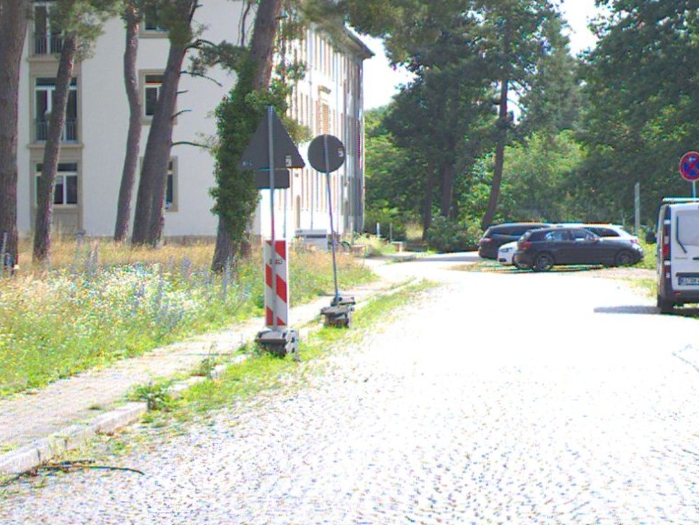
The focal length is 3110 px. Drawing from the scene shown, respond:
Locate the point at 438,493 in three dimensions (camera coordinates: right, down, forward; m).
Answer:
(0.48, 1.25, 16.96)

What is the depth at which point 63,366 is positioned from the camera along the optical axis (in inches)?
1146

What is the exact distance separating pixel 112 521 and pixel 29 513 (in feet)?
2.79

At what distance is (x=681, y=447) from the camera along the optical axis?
65.3 ft

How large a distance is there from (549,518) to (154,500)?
2.49 meters

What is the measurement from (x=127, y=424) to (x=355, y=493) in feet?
23.2

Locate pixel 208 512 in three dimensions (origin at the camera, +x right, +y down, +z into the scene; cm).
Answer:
(-73, 129, 1617)

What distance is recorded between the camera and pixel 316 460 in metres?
19.5

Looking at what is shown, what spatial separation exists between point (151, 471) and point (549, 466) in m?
2.46

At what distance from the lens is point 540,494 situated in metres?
16.7

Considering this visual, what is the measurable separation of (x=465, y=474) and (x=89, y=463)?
3.10m

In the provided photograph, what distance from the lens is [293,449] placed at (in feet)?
67.4

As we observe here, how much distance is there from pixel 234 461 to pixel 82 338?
480 inches

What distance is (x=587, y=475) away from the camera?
17.7 metres

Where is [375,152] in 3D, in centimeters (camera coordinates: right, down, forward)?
(41, -170, 4846)

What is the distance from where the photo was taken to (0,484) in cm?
1899

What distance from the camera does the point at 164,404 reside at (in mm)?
26083

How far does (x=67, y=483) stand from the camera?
61.7 feet
